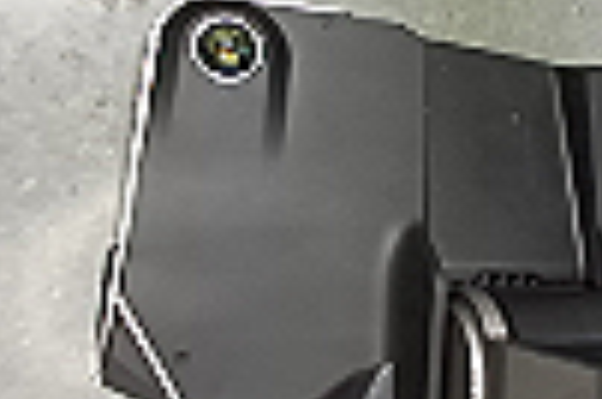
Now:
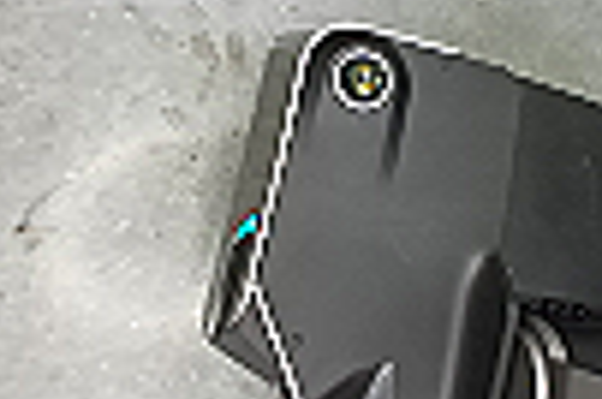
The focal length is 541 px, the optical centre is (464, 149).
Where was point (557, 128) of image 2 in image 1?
[477, 86]
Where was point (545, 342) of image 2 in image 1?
[479, 315]
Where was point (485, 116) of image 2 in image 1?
[383, 75]
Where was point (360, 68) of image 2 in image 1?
[220, 35]
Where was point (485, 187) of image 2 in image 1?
[394, 154]
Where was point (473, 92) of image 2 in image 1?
[366, 51]
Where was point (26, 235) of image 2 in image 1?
out of view
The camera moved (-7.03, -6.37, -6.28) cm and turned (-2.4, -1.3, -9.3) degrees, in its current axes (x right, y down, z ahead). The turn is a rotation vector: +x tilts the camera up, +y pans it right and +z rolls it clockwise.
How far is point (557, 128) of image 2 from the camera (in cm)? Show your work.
In image 1: (477, 86)
Lens distortion: small
Corrected for the turn = (477, 86) rotated by (2.4, 1.3, 9.3) degrees = (501, 67)
Parallax in y = 67 − 128 = -61 px
Pixels from centre = 67 − 149 = -82 px
Depth = (focal length × move down − pixels from centre × move ahead) ÷ parallax = (541 × (-6.37) − (-82) × (-6.28)) ÷ (-61) = (-3446.17 − 514.96) ÷ (-61) = -3961.13 ÷ (-61) = 64.9 cm
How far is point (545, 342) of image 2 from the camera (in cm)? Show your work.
In image 1: (479, 315)
Lens distortion: small
Corrected for the turn = (479, 315) rotated by (2.4, 1.3, 9.3) degrees = (466, 292)
Parallax in x = 466 − 545 = -79 px
Pixels from centre = 466 − 464 = 2 px
Depth = (focal length × move right − pixels from centre × move ahead) ÷ parallax = (541 × (-7.03) − 2 × (-6.28)) ÷ (-79) = (-3803.23 − (-12.56)) ÷ (-79) = -3790.67 ÷ (-79) = 48.0 cm
